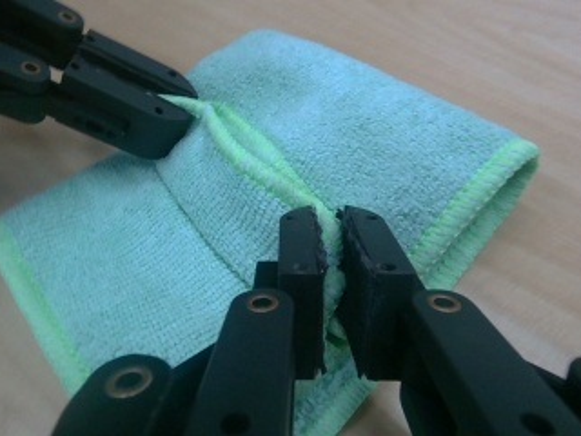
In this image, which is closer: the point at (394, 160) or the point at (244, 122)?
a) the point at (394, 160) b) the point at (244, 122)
a) the point at (394, 160)
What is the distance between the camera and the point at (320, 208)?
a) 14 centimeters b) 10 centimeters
b) 10 centimeters
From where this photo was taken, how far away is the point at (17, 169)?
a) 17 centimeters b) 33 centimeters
a) 17 centimeters
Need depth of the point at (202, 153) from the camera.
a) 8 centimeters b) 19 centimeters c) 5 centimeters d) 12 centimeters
d) 12 centimeters
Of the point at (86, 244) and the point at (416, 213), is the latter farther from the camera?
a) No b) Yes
a) No
